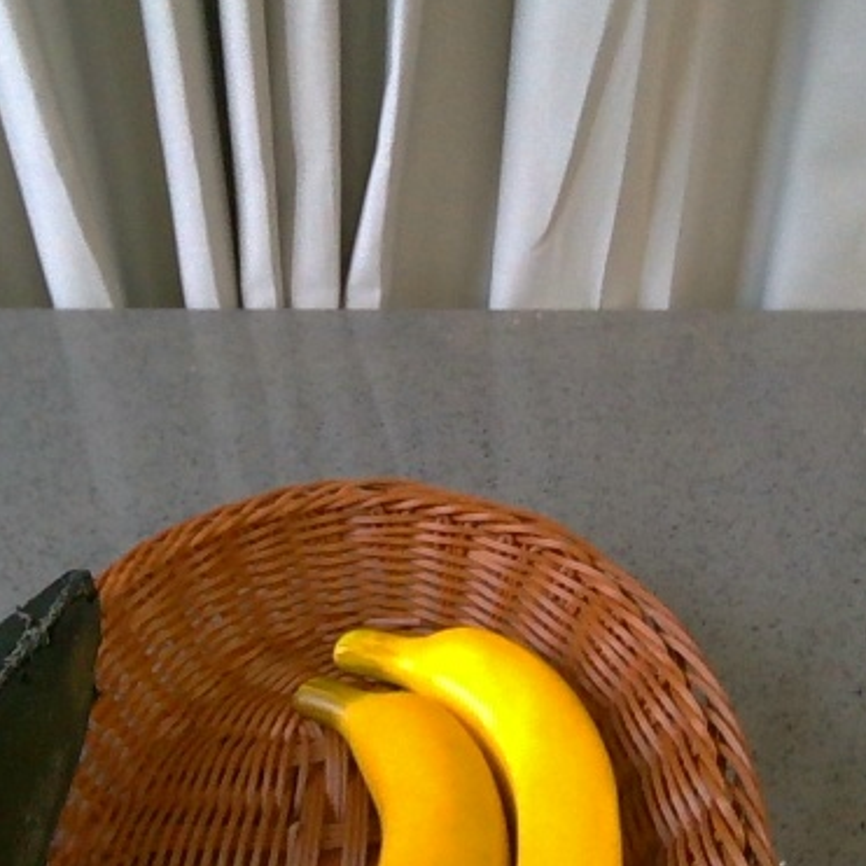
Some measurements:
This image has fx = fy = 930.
Which border of the frame, right or left, lies furthest from the wicker basket @ (218, 820)?
right
Which side of the wicker basket @ (218, 820) would you tap to send it away from the middle of the picture, right or left?
right
